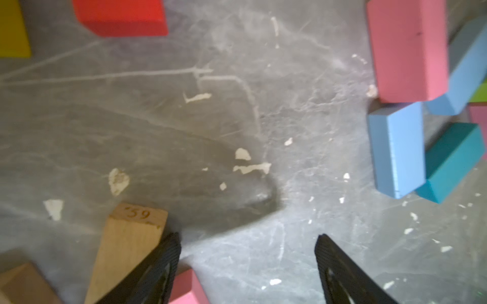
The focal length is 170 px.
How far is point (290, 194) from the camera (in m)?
0.115
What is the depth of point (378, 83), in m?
0.116
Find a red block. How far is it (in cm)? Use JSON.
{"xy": [114, 18], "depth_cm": 6.3}
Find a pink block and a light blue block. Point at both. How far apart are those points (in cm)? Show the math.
Pink block: pixel (406, 24), depth ≈ 9.0 cm
Light blue block: pixel (396, 121), depth ≈ 10.9 cm
Gap across the image ≈ 4.7 cm
Depth gap = 10.9 - 9.0 = 1.9 cm
Distance = sqrt(gap across the image^2 + depth gap^2) = sqrt(4.7^2 + 1.9^2) = 5.1 cm
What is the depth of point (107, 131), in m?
0.081
